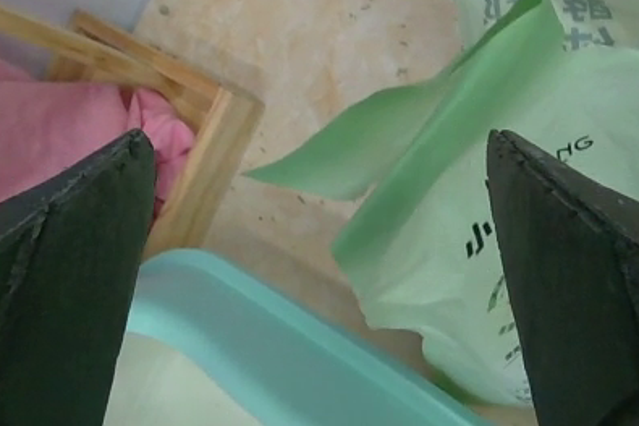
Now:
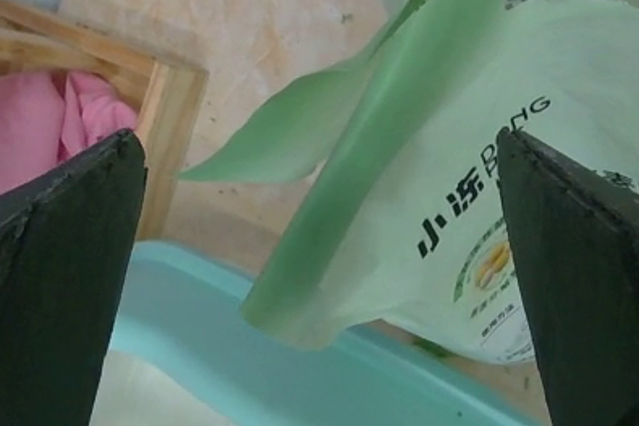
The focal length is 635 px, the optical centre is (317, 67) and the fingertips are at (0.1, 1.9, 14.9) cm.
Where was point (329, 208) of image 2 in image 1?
[393, 200]
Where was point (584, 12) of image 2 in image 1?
[630, 62]
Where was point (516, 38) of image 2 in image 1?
[570, 78]
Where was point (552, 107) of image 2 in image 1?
[594, 147]
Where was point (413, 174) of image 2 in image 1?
[468, 183]
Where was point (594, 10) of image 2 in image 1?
out of view
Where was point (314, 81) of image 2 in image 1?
[396, 96]
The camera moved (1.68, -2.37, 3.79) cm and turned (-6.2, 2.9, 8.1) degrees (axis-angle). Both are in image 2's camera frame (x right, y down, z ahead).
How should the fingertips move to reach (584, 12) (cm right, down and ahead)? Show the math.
Match in image 1: (630, 62)
Lens distortion: small
Corrected for the turn = (630, 62) rotated by (6.2, -2.9, -8.1) degrees = (585, -47)
Shift in y = -47 - 12 = -59 px
Pixels from centre = -47 - 67 = -114 px
Depth = (focal length · move down - pixels from centre · move ahead) / shift = (635 · (-2.37) - (-114) · 3.79) / (-59) = (-1504.95 - (-432.06)) / (-59) = -1072.89 / (-59) = 18.2 cm
Right of the camera = (x - centre x) · depth / focal length = (584 - 317) · 18.2 / 635 = 7.7 cm
Down from the camera = (y - centre y) · depth / focal length = (12 - 67) · 18.2 / 635 = -1.6 cm
Offset = (right, down, depth) - fingertips = (7.7, -1.6, 18.2) - (0.1, 1.9, 14.9) = (7.6, -3.5, 3.3) cm
Between the fingers? no
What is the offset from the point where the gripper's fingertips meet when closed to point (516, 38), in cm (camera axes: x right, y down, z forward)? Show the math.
Match in image 1: (570, 78)
Lens distortion: small
Corrected for the turn = (570, 78) rotated by (6.2, -2.9, -8.1) degrees = (529, -23)
Shift in y = -23 - 38 = -61 px
Pixels from centre = -23 - 67 = -90 px
Depth = (focal length · move down - pixels from centre · move ahead) / shift = (635 · (-2.37) - (-90) · 3.79) / (-61) = (-1504.95 - (-341.1)) / (-61) = -1163.85 / (-61) = 19.1 cm
Right of the camera = (x - centre x) · depth / focal length = (516 - 317) · 19.1 / 635 = 6.0 cm
Down from the camera = (y - centre y) · depth / focal length = (38 - 67) · 19.1 / 635 = -0.9 cm
Offset = (right, down, depth) - fingertips = (6.0, -0.9, 19.1) - (0.1, 1.9, 14.9) = (5.9, -2.8, 4.2) cm
Between the fingers? no
